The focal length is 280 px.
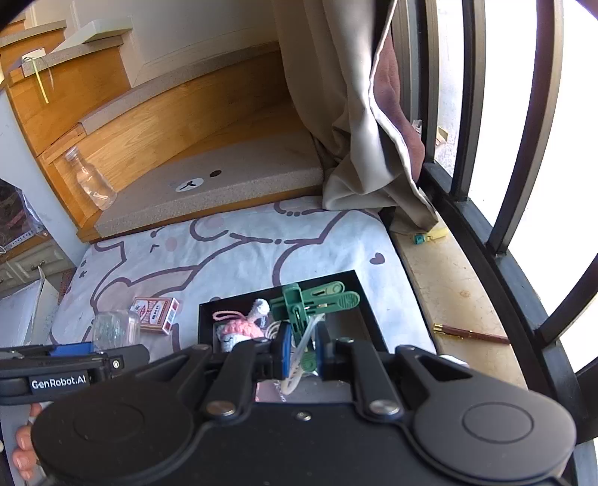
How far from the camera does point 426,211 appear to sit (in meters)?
0.476

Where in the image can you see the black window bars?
(475,224)

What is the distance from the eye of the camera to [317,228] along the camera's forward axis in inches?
19.33

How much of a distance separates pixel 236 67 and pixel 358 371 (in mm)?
908

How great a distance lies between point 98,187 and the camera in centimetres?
53.4

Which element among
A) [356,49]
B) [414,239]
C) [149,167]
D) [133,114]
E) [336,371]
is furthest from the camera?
[149,167]

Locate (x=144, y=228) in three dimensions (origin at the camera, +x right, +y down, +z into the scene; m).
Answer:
(-0.375, -0.068, 0.565)

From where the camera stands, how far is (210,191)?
513 millimetres

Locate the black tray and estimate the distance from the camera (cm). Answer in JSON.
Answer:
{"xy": [368, 314], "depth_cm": 30.0}

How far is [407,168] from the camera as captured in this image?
1.342 ft

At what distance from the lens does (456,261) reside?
46.0 centimetres

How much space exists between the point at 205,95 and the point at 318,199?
1.634 feet

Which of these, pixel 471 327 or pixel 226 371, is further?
pixel 471 327

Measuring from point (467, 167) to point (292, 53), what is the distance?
1.538ft

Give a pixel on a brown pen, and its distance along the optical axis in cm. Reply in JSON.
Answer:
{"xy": [471, 334], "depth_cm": 35.7}

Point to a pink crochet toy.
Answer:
(239, 333)

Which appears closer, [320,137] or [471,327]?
[471,327]

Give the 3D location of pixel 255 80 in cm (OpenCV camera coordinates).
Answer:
(-16.6, -58.8, 77.0)

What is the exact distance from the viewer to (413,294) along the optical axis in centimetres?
40.1

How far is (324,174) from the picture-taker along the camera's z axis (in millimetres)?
528

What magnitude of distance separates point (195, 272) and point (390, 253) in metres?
0.333
